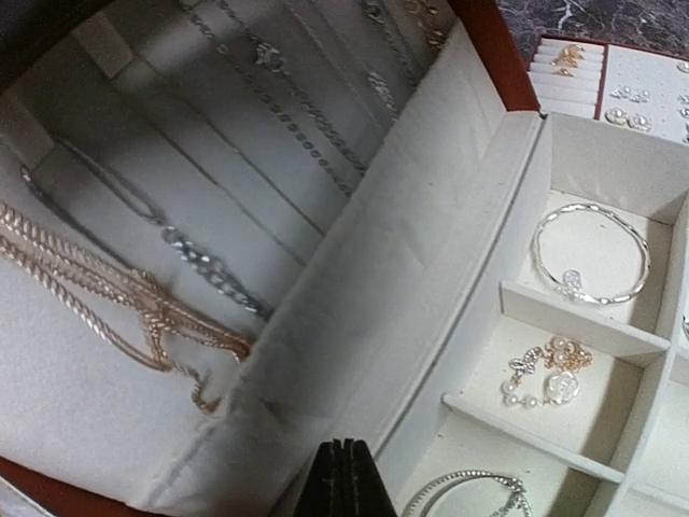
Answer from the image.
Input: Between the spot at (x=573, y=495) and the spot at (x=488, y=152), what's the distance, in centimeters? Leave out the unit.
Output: 16.1
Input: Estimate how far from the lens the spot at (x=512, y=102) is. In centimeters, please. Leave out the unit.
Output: 15.5
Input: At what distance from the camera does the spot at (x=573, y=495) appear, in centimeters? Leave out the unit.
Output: 11.4
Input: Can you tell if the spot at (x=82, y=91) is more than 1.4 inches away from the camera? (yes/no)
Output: Yes
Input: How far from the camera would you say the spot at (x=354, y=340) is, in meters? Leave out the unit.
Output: 0.117
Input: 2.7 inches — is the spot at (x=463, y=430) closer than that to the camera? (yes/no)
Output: No
